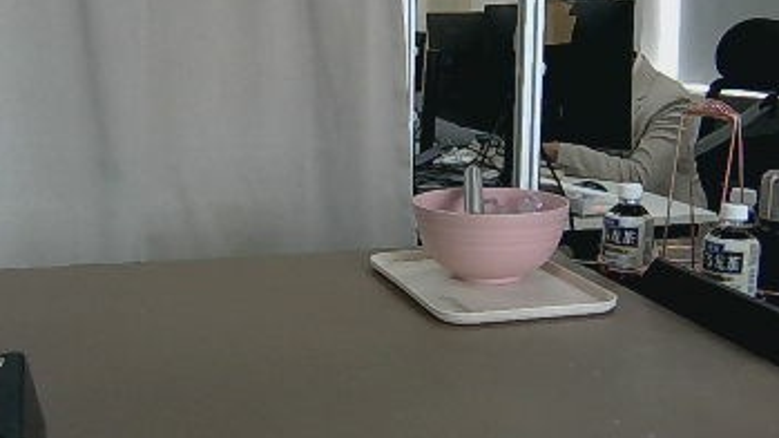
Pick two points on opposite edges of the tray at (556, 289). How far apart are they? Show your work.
True size ≈ 25.6 cm
Edge pixels: (393, 282), (613, 303)
Size in pixels = sqrt((613 - 393)^2 + (303 - 282)^2) = 221 px
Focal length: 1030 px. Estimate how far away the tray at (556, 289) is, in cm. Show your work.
Distance from the camera = focal length * true size / size in pixels = 1030 * 25.6 / 221 = 119.3 cm
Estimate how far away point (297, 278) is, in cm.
130.8
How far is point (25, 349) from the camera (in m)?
1.025
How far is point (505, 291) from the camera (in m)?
1.226
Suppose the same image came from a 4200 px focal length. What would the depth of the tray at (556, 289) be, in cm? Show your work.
Distance from the camera = focal length * true size / size in pixels = 4200 * 25.6 / 221 = 486.5 cm
